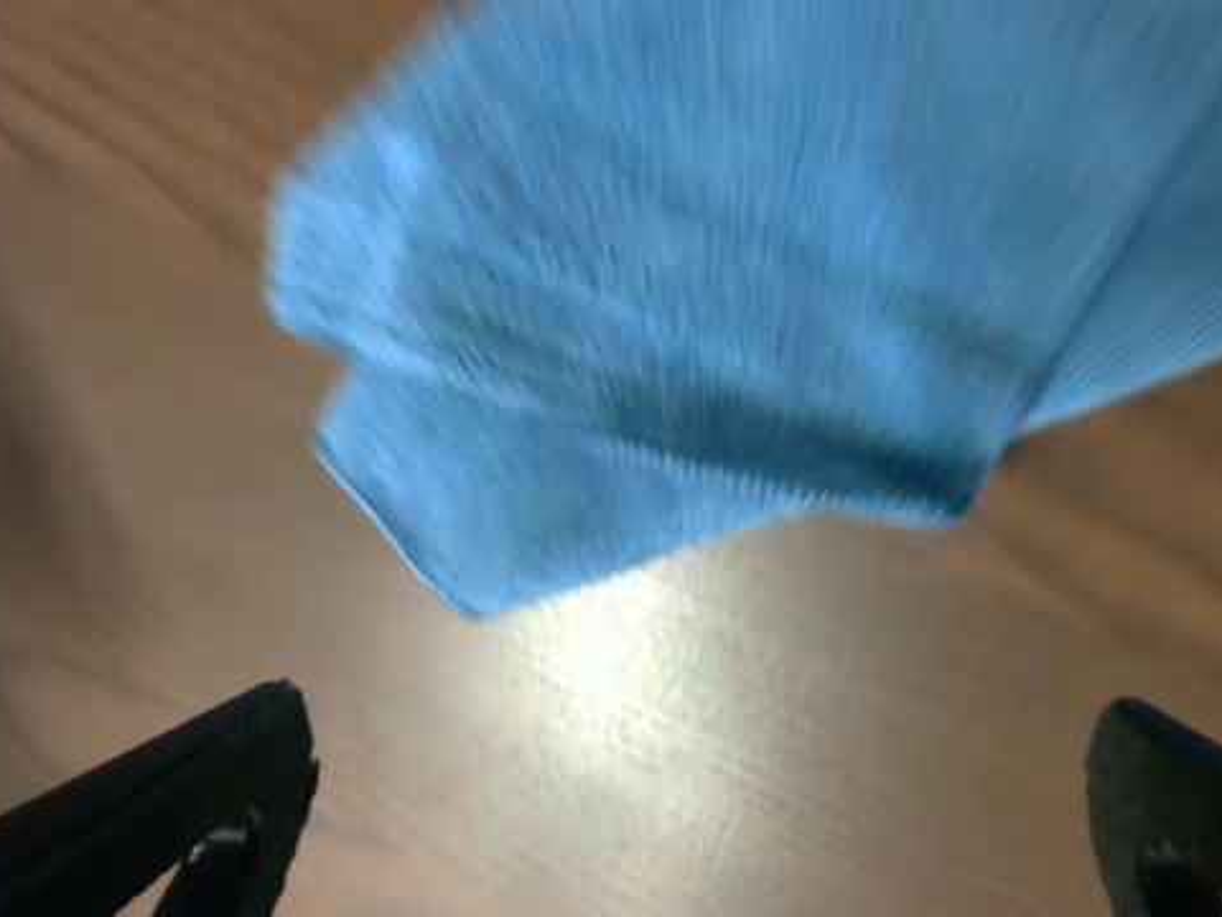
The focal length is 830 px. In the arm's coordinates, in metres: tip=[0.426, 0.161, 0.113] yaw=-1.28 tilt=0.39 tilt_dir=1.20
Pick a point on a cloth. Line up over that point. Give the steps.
Cloth: at (721, 253)
Where the gripper would land: (840, 512)
Error right in the picture: about -0.034 m
Error up in the picture: about 0.062 m
Picture right, in the arm's axes = (cos(yaw), sin(yaw)) = (cos(-1.28), sin(-1.28)) = (0.287, -0.958)
Picture up, in the arm's axes = (-sin(yaw), cos(yaw)) = (0.958, 0.287)
Move = error right * picture right + error up * picture up = -0.034 * (0.287, -0.958) + 0.062 * (0.958, 0.287) = (0.050, 0.050) m
New position = tip + move = (0.426, 0.161) + (0.050, 0.050) = (0.476, 0.211) m
Distance to move = sqrt(0.050^2 + 0.050^2) = 0.071 m
Lined up before moving (within 0.02 m)? 0.071 >= 0.02, so no
